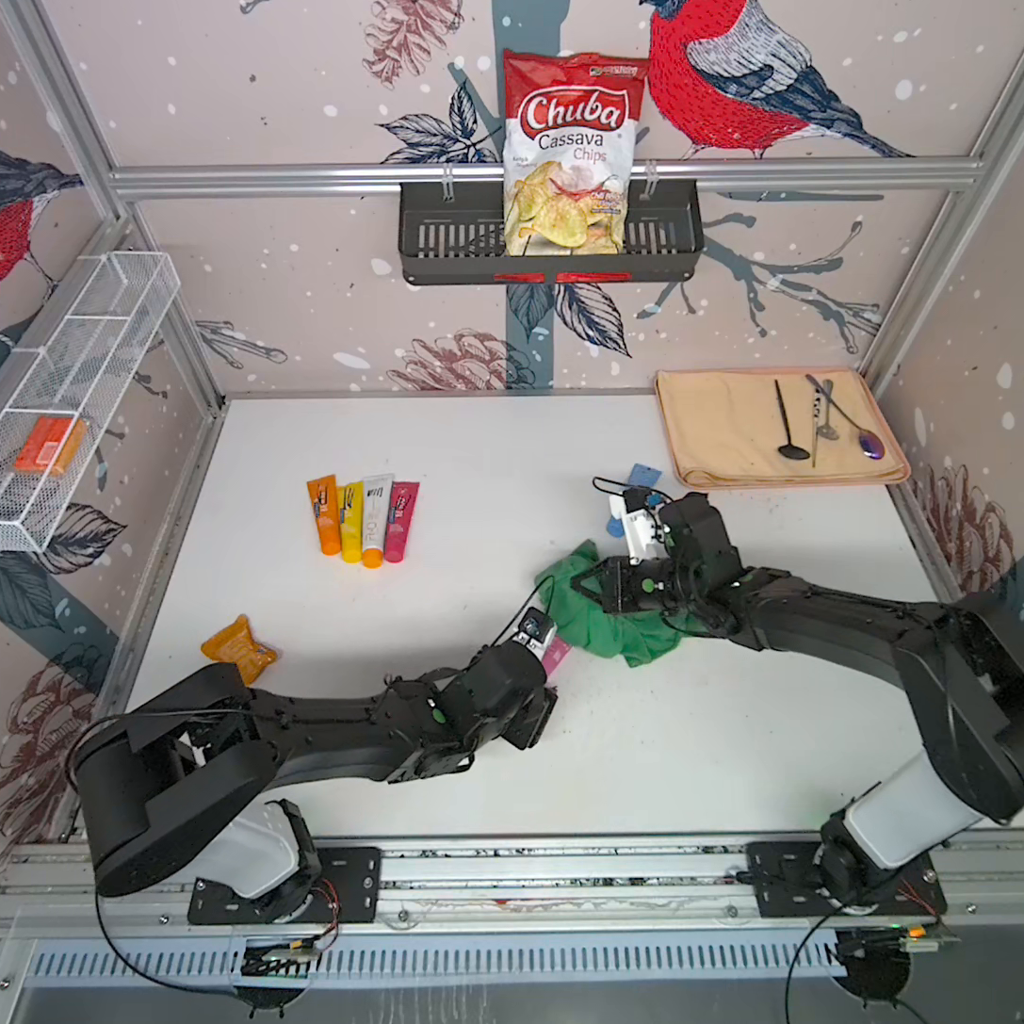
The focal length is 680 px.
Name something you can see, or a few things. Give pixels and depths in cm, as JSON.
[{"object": "white wire shelf basket", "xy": [108, 308], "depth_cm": 91.2}, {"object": "beige cloth mat", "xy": [729, 427], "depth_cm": 117.8}, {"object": "orange toothpaste tube", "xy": [324, 492], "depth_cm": 108.7}, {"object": "purple spoon", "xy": [872, 446], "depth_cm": 113.9}, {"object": "black ladle", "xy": [788, 450], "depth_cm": 115.1}]
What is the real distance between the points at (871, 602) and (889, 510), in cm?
60.7
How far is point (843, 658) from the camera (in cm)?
57.1
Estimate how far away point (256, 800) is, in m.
0.448
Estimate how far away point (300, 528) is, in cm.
103.7
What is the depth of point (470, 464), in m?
1.136
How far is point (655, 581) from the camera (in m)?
0.790
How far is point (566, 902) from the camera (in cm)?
74.0
